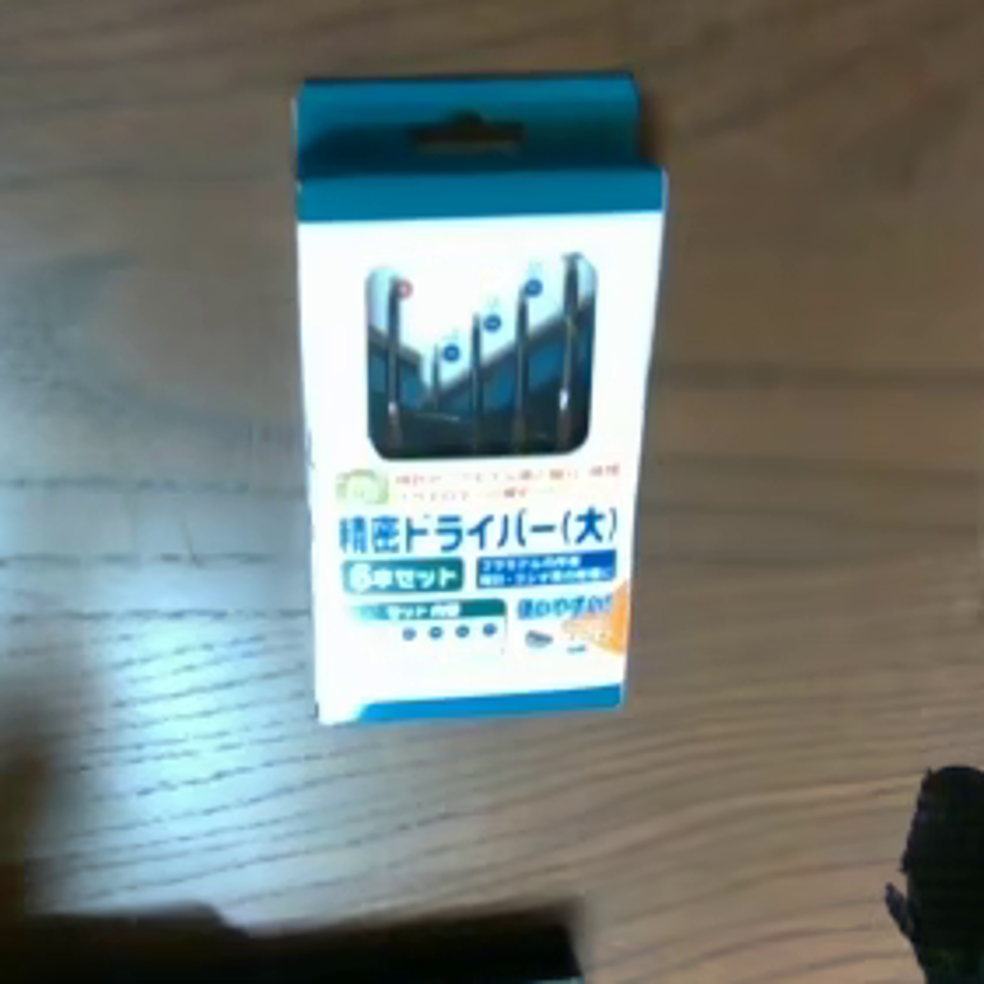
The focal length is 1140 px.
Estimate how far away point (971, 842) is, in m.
0.084
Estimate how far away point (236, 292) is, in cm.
25.7
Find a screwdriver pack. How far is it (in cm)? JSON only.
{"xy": [481, 187], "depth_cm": 23.1}
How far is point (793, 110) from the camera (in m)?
0.251
